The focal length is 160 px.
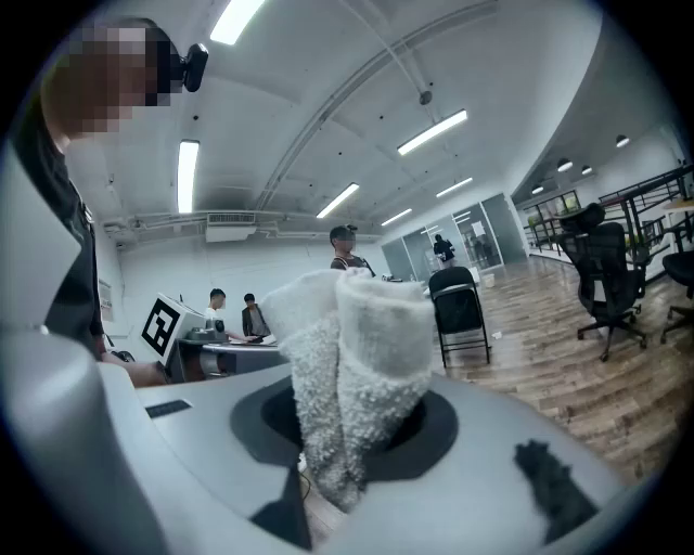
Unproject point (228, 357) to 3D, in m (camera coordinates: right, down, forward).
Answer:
(-0.127, 0.081, 0.138)

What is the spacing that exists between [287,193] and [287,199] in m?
0.26

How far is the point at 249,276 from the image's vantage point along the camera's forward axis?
329.6 centimetres

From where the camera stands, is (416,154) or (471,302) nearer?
(471,302)

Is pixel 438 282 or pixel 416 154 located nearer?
pixel 438 282

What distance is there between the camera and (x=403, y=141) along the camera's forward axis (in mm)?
2860

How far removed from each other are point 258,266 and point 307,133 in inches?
112.73

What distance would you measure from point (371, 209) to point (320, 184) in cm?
255.1

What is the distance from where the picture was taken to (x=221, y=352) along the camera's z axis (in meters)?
0.14

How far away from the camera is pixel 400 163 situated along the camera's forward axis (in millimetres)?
3660

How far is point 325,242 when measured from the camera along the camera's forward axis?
5.24m

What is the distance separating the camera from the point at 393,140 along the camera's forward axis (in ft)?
9.12

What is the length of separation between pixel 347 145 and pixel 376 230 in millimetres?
3482

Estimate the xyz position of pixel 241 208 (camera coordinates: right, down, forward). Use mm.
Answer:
(-2370, -1563, 3019)

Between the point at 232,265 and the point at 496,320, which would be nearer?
the point at 496,320

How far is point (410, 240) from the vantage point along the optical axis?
533.2cm

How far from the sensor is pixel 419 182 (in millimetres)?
4813

